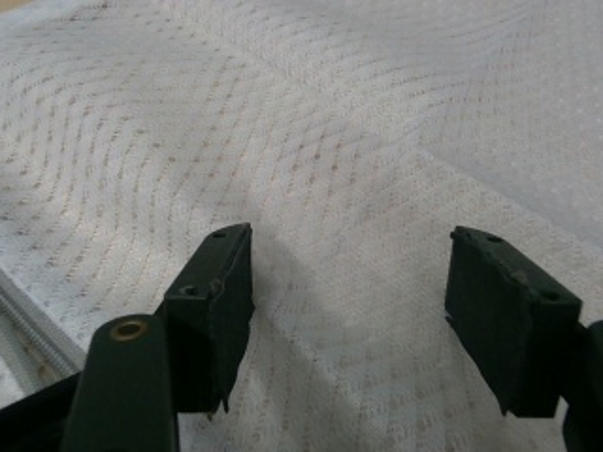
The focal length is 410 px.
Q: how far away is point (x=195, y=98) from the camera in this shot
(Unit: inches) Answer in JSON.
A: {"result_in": 5.9}
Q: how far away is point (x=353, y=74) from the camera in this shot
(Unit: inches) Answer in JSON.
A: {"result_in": 5.7}
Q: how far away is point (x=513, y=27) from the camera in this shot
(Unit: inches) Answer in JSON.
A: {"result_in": 6.2}
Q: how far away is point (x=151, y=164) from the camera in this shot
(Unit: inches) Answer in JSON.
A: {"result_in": 4.2}
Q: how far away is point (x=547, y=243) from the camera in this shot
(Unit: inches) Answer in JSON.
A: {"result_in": 4.5}
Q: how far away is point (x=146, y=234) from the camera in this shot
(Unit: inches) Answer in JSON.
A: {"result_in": 4.0}
